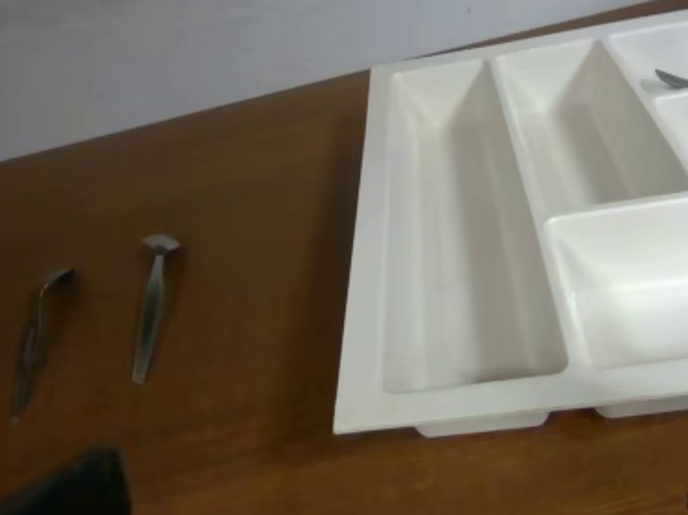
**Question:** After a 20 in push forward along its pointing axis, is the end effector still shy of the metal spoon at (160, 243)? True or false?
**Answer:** False.

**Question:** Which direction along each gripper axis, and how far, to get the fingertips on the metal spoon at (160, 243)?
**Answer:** Move 175 mm to the left, 95 mm down and 303 mm forward.

